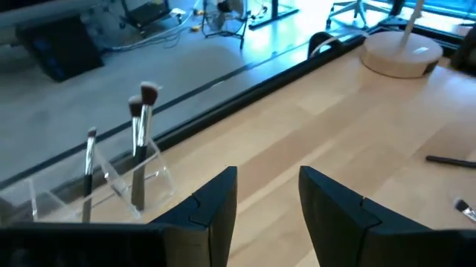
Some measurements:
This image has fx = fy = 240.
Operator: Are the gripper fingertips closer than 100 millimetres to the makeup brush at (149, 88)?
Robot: No
